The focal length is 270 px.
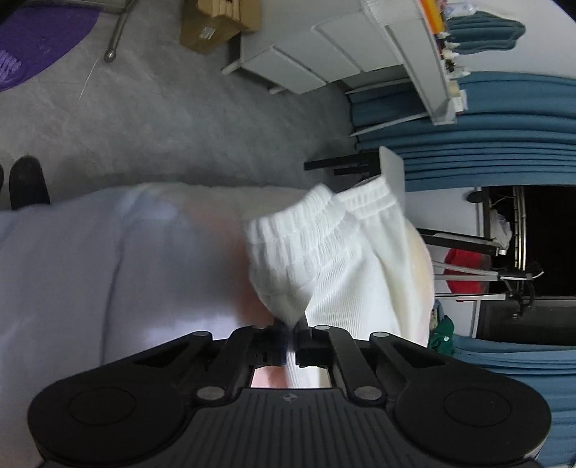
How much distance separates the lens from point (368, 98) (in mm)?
1791

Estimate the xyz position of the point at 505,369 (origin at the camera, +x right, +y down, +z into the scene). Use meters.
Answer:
(1.645, 0.911, 1.405)

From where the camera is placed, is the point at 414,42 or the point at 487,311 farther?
the point at 487,311

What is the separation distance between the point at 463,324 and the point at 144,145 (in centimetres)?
226.0

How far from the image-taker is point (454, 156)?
154.7 cm

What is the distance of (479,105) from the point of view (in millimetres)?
1342

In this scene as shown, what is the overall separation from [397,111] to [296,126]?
0.888 metres

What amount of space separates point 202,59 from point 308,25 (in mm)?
473

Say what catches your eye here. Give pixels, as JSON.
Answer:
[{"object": "cuffed white socks", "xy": [324, 259]}]

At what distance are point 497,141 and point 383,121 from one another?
2.879 feet

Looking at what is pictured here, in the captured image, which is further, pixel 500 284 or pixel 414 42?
pixel 500 284

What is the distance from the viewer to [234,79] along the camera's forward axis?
39.36 inches

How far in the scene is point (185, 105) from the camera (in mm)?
833

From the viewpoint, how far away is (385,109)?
1.735m

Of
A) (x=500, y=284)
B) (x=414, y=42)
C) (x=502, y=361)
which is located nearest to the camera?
(x=414, y=42)

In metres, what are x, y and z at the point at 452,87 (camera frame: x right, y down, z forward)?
(0.995, -1.006, 1.208)

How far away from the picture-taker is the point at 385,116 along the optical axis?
1.741 meters

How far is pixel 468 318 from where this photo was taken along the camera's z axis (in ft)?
5.542
